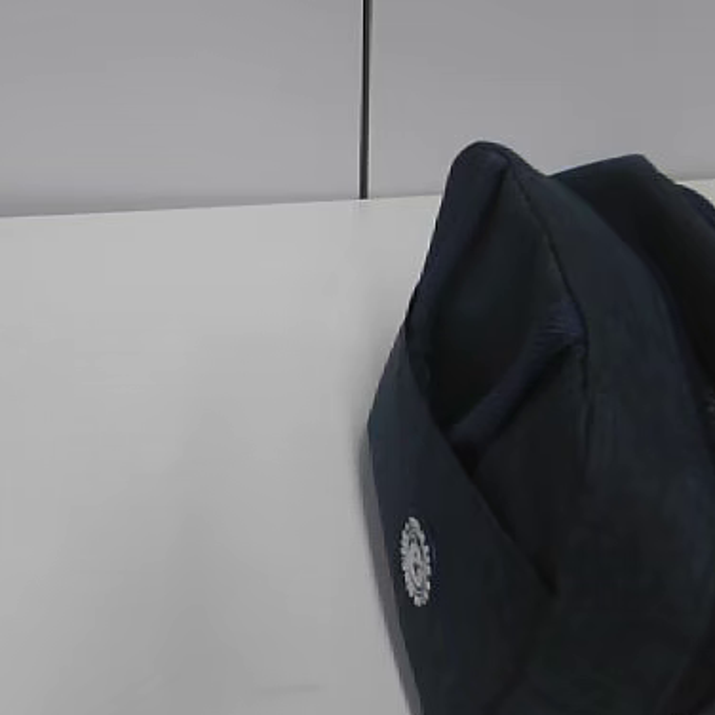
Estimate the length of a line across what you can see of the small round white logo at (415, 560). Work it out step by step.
True span: about 3.2 cm
Edges: (411, 517), (421, 604)
Apparent span = sqrt((421 - 411)^2 + (604 - 517)^2) = 88 px
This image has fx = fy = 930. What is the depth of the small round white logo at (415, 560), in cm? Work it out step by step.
Depth = focal length * true span / apparent span = 930 * 3.2 / 88 = 33.8 cm
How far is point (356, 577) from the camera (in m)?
0.397
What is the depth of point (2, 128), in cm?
58.6
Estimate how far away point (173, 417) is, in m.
0.460
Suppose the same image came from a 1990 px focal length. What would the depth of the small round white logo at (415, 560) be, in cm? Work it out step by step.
Depth = focal length * true span / apparent span = 1990 * 3.2 / 88 = 72.4 cm
